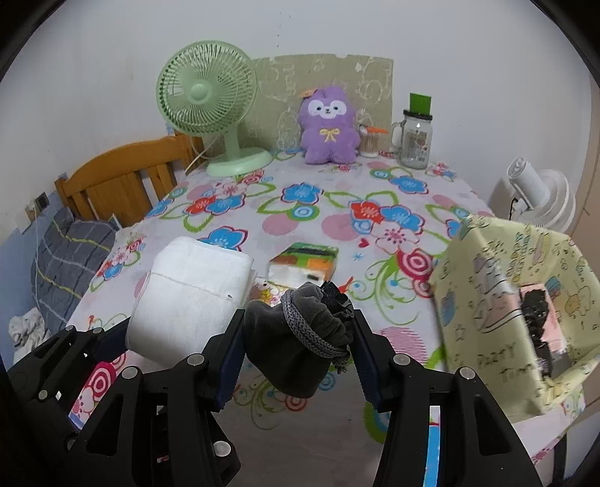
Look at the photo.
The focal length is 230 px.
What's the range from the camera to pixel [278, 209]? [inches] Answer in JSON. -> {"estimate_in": 14.2}
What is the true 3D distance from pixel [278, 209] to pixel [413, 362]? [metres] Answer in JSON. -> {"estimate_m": 0.320}
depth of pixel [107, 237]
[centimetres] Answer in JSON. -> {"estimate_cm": 67.6}
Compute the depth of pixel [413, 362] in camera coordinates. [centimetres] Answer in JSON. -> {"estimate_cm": 7.2}
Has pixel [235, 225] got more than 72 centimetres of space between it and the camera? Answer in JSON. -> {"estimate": false}
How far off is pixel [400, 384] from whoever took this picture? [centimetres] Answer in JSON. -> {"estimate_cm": 6.6}
